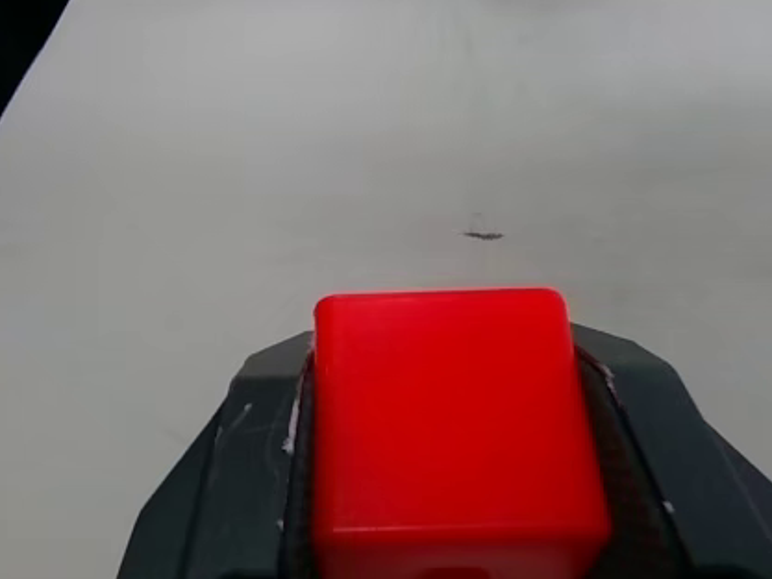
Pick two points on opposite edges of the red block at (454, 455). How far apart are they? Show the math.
Actual span ≈ 2.8 cm
Opposite edges: (316, 459), (593, 451)
Apparent span = √((593 - 316)² + (459 - 451)²) = 277 px
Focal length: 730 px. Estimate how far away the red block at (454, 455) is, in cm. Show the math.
Distance from the camera = focal length × actual span / apparent span = 730 × 2.8 / 277 = 7.4 cm
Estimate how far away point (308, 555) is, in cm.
6.9
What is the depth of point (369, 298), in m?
0.09
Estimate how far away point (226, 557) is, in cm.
5.9
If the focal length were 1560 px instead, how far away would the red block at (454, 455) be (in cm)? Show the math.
Distance from the camera = focal length × actual span / apparent span = 1560 × 2.8 / 277 = 15.8 cm
